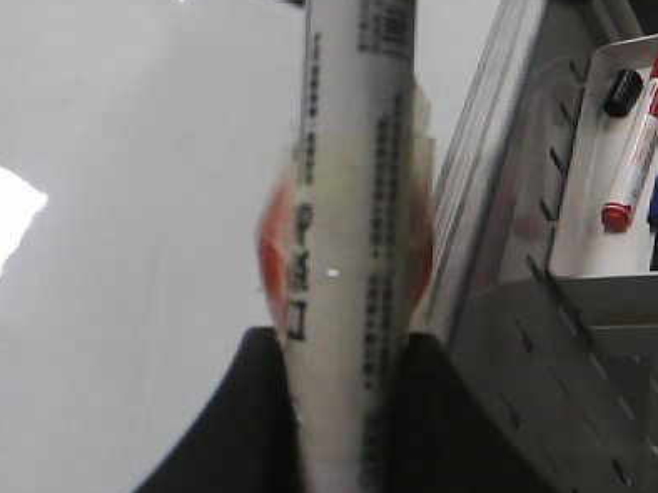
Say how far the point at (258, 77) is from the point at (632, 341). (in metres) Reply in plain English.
The distance is about 0.276 m.
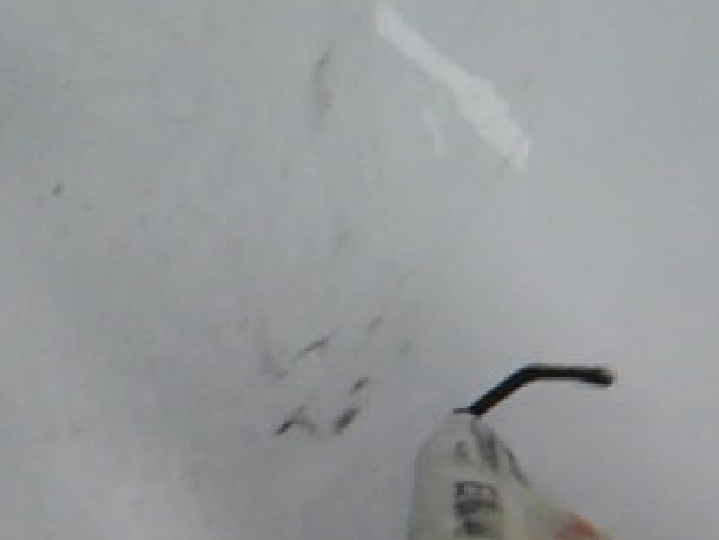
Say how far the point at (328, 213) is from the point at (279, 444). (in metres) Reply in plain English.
The distance is about 0.044 m.
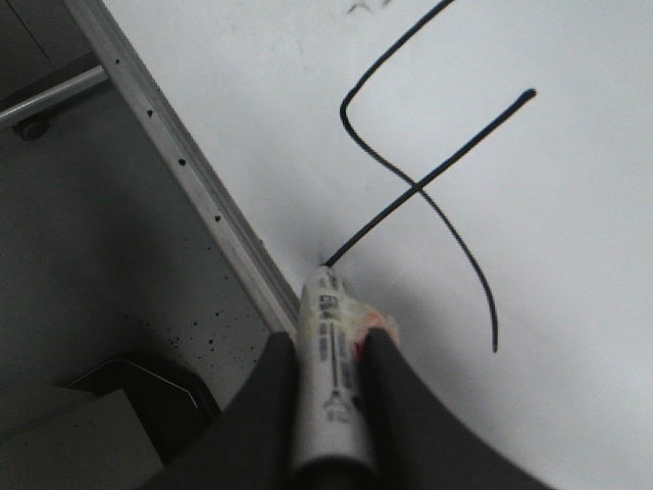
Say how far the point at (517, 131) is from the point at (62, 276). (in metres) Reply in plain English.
The distance is about 1.180 m.
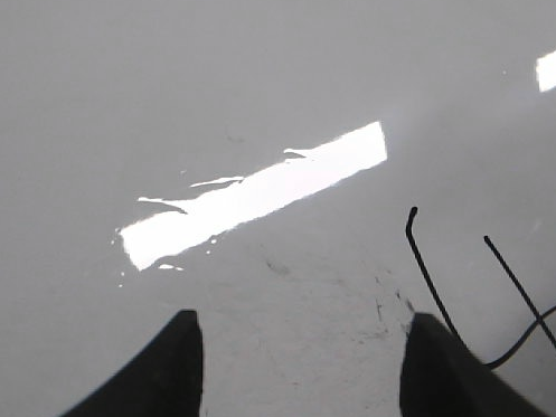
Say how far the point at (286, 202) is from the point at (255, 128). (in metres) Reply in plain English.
The distance is about 0.046 m.
